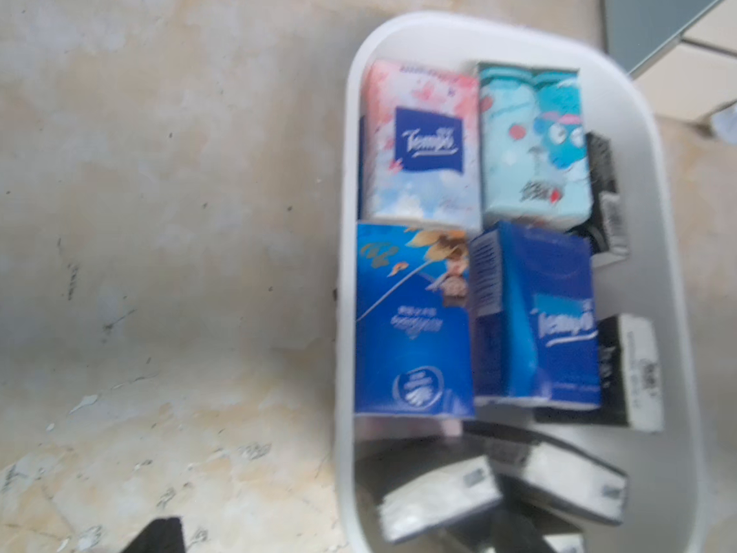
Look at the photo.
<question>Give your best guess for how wide the box at (536, 330) is.</question>
<answer>6 cm</answer>
<question>What's the z-distance of the box at (536, 330) from the camera?</question>
<answer>18 cm</answer>
